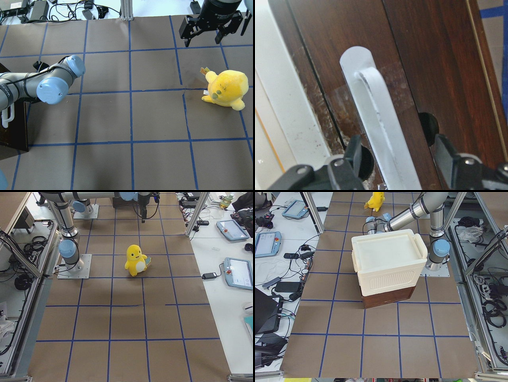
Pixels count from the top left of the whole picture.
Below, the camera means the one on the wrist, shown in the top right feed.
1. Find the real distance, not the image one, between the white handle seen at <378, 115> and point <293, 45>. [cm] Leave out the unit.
8.8
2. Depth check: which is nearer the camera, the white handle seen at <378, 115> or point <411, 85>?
white handle seen at <378, 115>
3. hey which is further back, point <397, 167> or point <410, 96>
point <410, 96>
